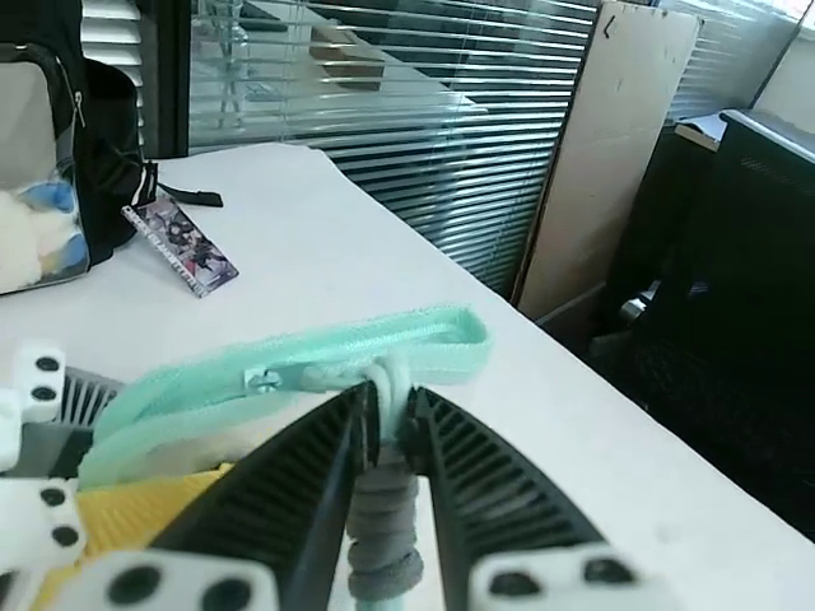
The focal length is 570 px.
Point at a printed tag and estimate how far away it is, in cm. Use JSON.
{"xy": [185, 243], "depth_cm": 49.3}
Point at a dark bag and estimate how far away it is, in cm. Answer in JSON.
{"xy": [51, 153], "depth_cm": 39.5}
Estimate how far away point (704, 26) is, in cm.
120.6
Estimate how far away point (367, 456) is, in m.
0.123
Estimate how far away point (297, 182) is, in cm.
67.3
